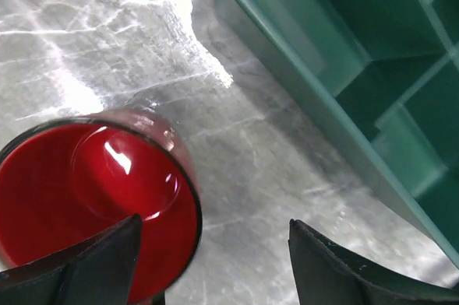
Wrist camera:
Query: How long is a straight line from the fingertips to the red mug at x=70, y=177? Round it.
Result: about 0.10 m
